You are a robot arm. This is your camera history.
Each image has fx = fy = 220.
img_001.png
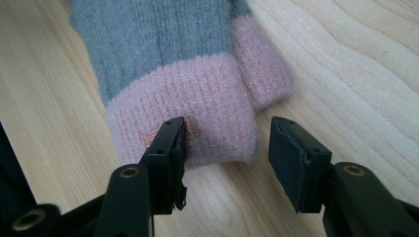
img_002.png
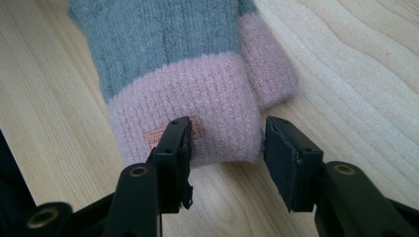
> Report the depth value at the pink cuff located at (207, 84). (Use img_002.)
93 mm
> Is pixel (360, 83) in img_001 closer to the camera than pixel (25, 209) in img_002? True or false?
true
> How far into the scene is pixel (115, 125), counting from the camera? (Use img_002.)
103 mm
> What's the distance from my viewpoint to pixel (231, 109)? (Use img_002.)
90 mm
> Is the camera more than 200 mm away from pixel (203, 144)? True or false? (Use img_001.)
false
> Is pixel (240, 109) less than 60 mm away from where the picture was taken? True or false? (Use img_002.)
false
